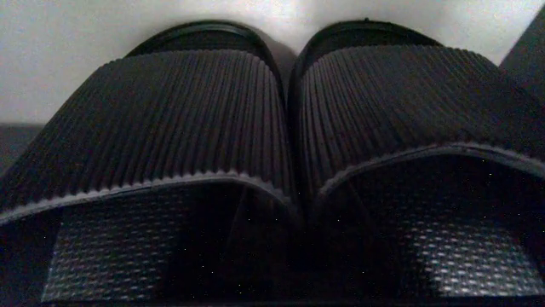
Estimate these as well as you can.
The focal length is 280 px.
Prompt: between the spot at pixel [368, 14] and the spot at pixel [22, 107] which is further from camera
Response: Probably the spot at pixel [22, 107].

Prompt: If I'm looking through this camera, how far away is the spot at pixel [32, 108]? Use cm.
Response: The camera is 20.0 cm from the spot at pixel [32, 108].

Prompt: How far apart are the spot at pixel [368, 14] and the spot at pixel [32, 108] in real space, point to point? Use cm.
Response: That's roughly 24.0 cm.

